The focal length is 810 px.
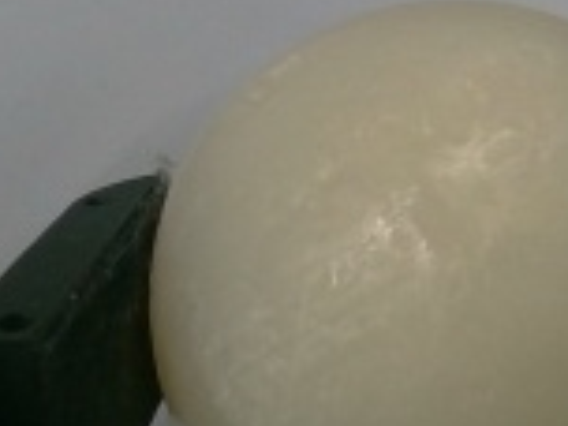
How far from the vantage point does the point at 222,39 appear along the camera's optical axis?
14.5cm

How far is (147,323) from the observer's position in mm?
87

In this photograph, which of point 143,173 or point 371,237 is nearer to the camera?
point 371,237

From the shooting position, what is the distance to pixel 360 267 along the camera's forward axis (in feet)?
0.236

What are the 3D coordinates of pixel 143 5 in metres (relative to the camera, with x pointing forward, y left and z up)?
(0.150, 0.025, 0.038)

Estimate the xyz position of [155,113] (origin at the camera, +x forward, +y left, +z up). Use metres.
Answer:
(0.141, 0.022, 0.017)

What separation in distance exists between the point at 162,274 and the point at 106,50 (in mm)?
76

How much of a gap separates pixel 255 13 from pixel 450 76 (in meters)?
0.076

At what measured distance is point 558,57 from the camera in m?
0.078

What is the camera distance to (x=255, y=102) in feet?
0.279

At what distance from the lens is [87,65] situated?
0.480 feet

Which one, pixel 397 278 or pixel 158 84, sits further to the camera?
pixel 158 84

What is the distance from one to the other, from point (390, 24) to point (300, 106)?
0.046 feet

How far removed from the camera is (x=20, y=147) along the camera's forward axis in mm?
142

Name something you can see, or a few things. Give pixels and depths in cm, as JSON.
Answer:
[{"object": "cream-white ball", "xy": [461, 300], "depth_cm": 6.9}]

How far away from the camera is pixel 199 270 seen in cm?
7.9
